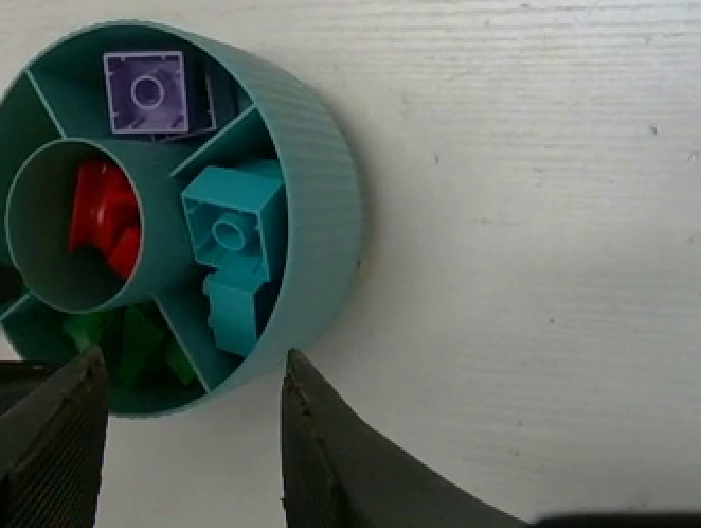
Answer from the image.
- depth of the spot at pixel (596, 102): 0.333 m
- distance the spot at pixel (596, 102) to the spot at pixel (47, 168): 0.209 m
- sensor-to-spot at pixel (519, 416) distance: 0.352 m
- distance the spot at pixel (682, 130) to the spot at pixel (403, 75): 0.109 m
